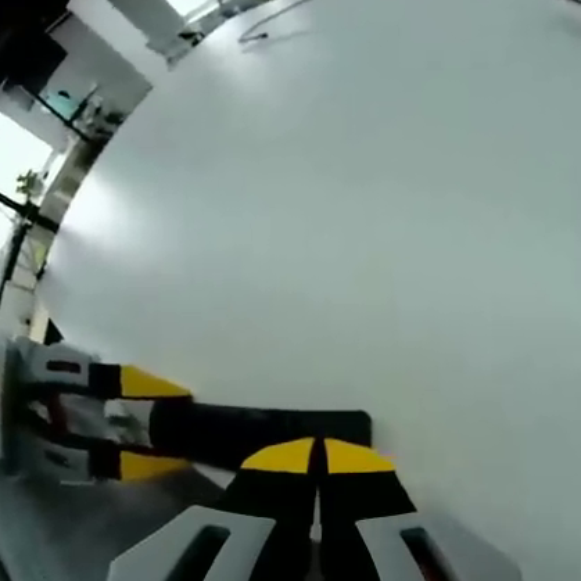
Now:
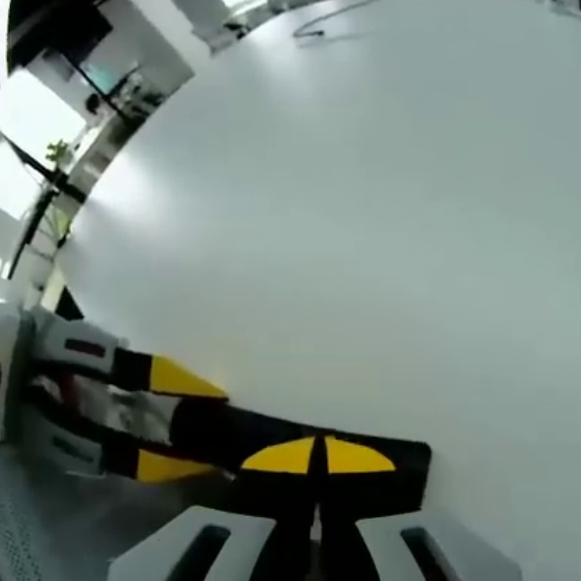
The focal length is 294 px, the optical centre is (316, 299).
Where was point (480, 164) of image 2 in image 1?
[426, 140]
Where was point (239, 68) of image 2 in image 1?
[195, 76]
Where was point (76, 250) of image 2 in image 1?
[54, 278]
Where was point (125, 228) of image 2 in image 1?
[97, 249]
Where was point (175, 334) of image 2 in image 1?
[151, 345]
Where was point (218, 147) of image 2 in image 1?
[176, 159]
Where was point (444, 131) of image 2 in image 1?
[389, 112]
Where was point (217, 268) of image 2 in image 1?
[182, 275]
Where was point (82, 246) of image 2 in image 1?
[59, 273]
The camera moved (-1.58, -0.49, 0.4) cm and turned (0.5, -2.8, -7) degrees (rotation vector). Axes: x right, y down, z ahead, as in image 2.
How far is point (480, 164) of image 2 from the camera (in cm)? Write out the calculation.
Same point in image 1: (426, 140)
Lens distortion: too large to triangulate
Depth by eye ≈ 16.3 cm
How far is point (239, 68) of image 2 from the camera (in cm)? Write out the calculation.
Same point in image 1: (195, 76)
Lens distortion: too large to triangulate
Depth by eye ≈ 46.4 cm
